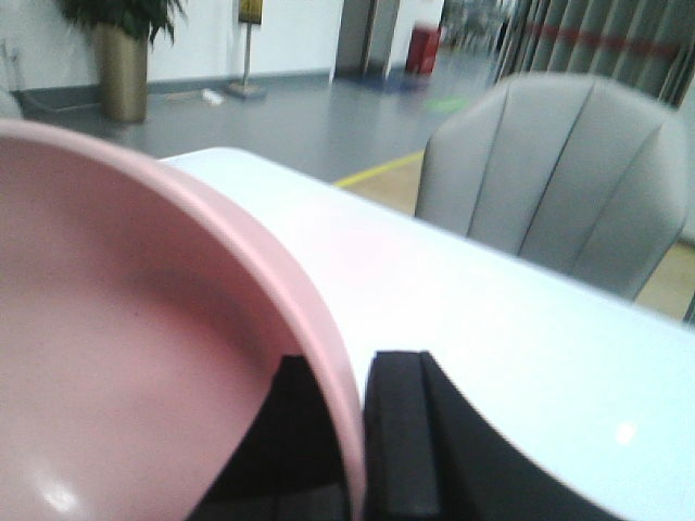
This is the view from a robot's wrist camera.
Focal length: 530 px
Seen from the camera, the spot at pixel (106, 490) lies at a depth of 15.4cm.
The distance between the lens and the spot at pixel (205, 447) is 15.6cm.
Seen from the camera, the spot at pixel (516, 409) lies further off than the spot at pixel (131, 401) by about 26.7cm.
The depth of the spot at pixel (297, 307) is 8.7cm.
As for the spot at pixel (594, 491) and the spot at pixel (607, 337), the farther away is the spot at pixel (607, 337).
